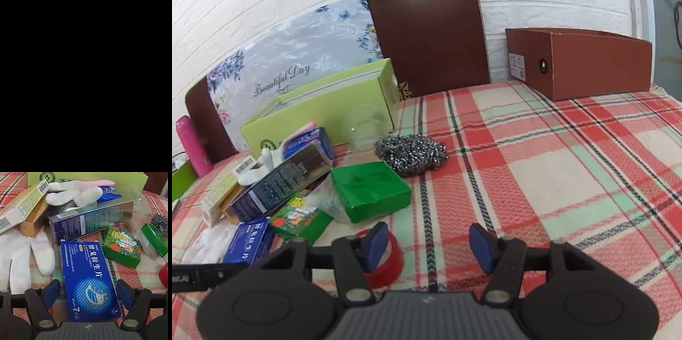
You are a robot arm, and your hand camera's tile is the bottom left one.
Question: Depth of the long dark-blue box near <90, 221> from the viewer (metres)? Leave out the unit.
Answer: 0.208

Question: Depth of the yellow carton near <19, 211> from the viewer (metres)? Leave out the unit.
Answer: 0.151

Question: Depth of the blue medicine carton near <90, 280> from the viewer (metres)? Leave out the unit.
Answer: 0.156

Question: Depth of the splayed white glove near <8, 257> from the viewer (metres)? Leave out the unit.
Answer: 0.160

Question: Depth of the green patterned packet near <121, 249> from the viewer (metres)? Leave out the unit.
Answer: 0.204

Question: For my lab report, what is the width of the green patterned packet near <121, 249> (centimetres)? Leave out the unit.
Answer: 6.1

